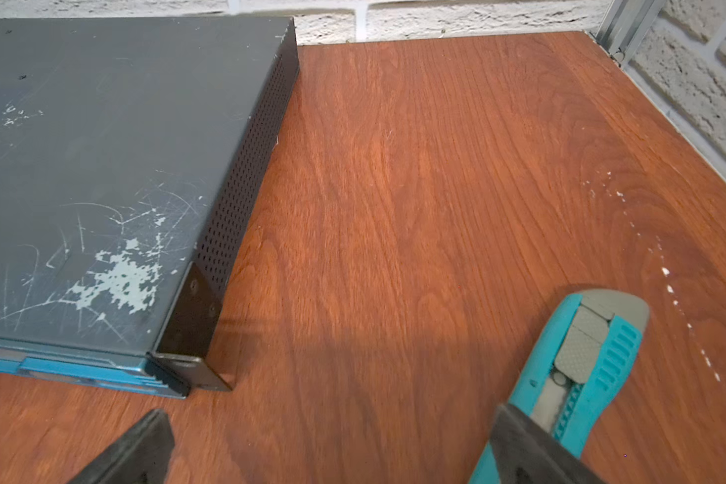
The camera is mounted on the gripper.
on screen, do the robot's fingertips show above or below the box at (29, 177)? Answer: below
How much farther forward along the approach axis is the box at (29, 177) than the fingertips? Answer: 0.125 metres
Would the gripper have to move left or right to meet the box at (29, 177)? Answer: left
